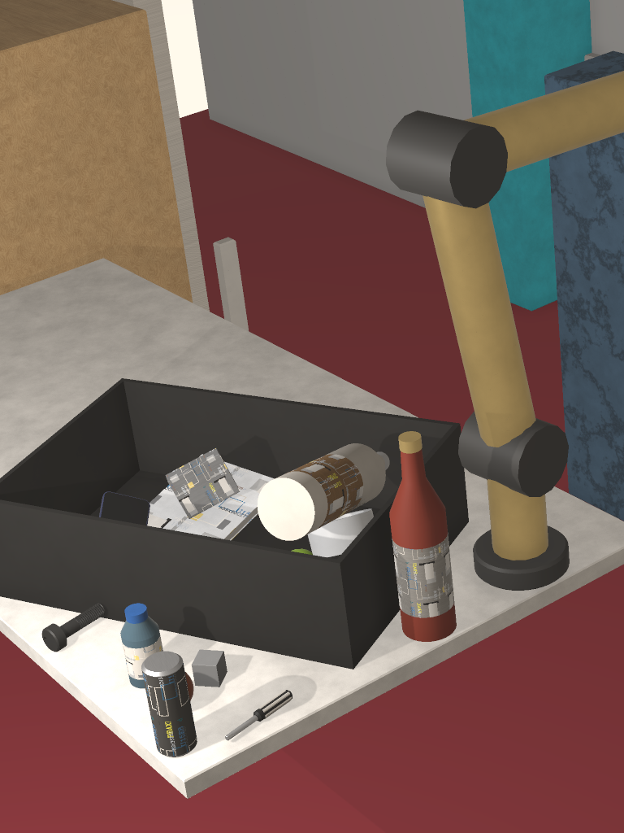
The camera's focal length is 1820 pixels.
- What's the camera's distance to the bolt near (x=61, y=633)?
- The bolt near (x=61, y=633) lies at roughly 8.5 feet from the camera.
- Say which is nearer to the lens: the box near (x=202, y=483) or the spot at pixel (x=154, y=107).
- Of the box near (x=202, y=483) and the spot at pixel (x=154, y=107), the lower depth value goes to the box near (x=202, y=483).
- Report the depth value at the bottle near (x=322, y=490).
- In this image, the depth of the bottle near (x=322, y=490) is roughly 8.2 feet.
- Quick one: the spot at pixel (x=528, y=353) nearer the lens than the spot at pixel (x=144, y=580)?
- No.
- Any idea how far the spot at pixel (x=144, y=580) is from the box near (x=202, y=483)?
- The Euclidean distance from the spot at pixel (x=144, y=580) to the box near (x=202, y=483) measures 0.8 feet.
